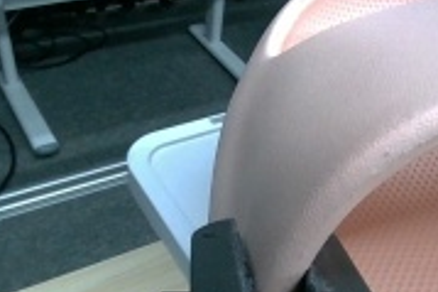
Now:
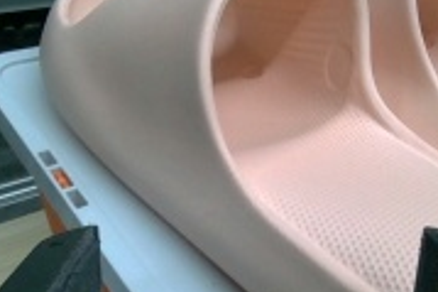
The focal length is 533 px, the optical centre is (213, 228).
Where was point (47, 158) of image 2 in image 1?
hidden
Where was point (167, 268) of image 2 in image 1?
out of view
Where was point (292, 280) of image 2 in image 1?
out of view
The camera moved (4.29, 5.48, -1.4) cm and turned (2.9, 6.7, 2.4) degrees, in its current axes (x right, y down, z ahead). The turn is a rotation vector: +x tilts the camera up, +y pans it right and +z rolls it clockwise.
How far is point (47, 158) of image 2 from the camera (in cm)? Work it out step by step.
Match in image 1: hidden, so can't triangulate
Depth by eye ≈ 20.2 cm
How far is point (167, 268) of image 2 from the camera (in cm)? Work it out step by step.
Match in image 1: out of view, so can't triangulate
Depth by eye ≈ 17.1 cm
